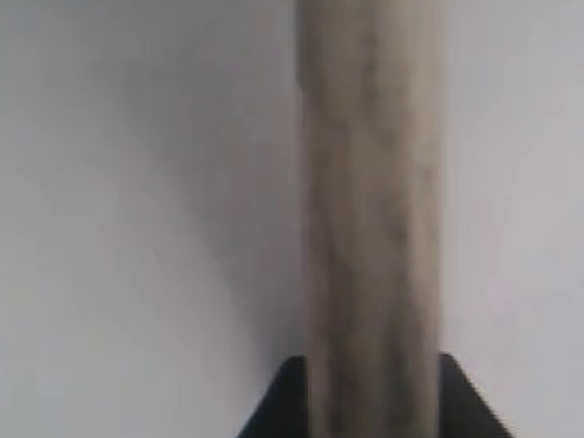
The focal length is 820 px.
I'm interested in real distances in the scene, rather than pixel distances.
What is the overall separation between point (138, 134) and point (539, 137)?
0.063 m

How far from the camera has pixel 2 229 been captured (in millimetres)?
123

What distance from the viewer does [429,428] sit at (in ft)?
0.314

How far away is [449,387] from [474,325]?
3.2 cm

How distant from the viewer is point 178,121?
123 millimetres

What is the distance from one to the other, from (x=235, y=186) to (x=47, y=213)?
0.089 ft

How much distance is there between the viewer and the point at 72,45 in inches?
4.72

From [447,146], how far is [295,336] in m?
0.039

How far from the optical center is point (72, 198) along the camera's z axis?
12.3cm

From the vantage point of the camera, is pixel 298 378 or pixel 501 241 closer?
pixel 298 378

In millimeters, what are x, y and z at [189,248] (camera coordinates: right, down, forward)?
(-15, 4, 126)

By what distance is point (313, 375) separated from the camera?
0.112 meters

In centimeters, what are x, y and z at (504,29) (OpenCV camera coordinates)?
(3.3, -3.0, 12.7)

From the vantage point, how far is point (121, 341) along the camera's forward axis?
12.7cm

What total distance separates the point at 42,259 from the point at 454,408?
0.064 metres

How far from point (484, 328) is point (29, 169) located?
2.93 inches

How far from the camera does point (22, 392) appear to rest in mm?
127

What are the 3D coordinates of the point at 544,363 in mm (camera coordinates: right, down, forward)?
(42, 24, 136)

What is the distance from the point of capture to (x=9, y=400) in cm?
12.7

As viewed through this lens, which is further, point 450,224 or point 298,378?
point 450,224
